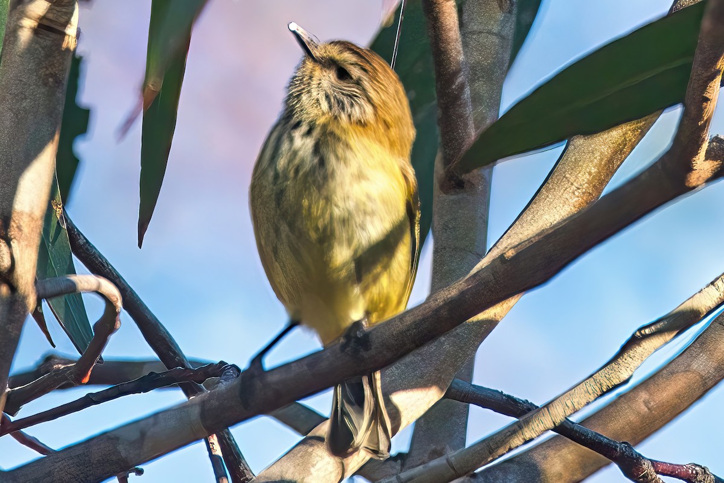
What depth does the camera see the green leaf located at column 61, row 267 at?
=> 8.3 inches
Less than 4 inches between the lens and the bird located at column 339, row 214?
=> No
Depth-wise, which is further back, point column 293, row 260 or point column 320, row 377?
=> Point column 293, row 260
Camera-to-point column 350, row 398 range?
=> 9.1 inches
Report the depth value at point column 403, row 405.
=> 8.2 inches
